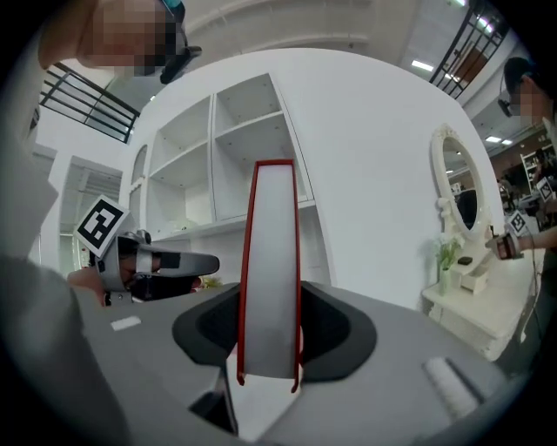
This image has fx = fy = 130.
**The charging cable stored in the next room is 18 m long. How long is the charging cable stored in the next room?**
18 m

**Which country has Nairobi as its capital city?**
Kenya

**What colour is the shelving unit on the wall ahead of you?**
The shelving unit is white.

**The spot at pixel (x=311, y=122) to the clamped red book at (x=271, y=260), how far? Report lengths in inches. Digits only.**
27.2

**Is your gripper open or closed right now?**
Closed around an object

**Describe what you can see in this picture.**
A gripper with dark fingers holds an upright red-edged object that looks like a book above a grey surface, with white shelves, an ornate oval mirror and people with handheld devices around it.

